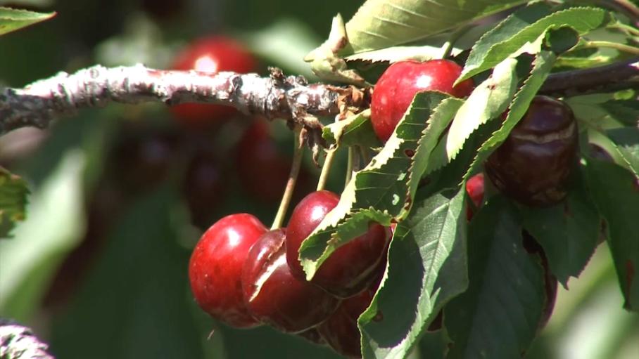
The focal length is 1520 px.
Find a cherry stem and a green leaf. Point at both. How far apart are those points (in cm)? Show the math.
Cherry stem: pixel (290, 181), depth ~ 35.4 cm
Green leaf: pixel (374, 187), depth ~ 31.3 cm
Gap across the image ~ 1.8 cm
Depth gap = 35.4 - 31.3 = 4.1 cm
Total distance = sqrt(gap across the image**2 + depth gap**2) = sqrt(1.8**2 + 4.1**2) = 4.5 cm
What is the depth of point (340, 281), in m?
0.317
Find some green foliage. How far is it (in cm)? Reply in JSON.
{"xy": [528, 33], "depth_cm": 31.3}
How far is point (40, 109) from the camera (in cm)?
38.3
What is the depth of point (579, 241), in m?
0.328
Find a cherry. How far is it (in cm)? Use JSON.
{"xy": [224, 268], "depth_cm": 34.9}
